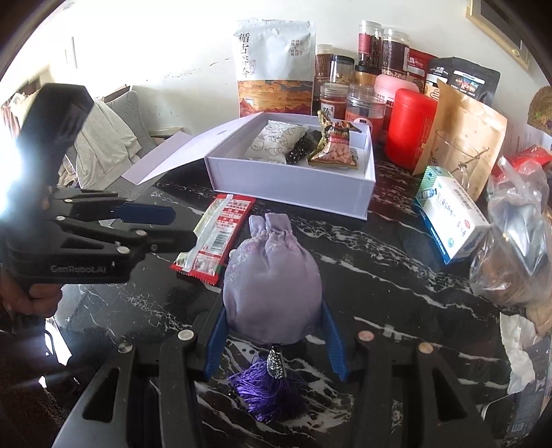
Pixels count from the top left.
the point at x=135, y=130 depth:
74 cm
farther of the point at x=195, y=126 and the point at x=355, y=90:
the point at x=195, y=126
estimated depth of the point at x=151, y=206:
17 cm
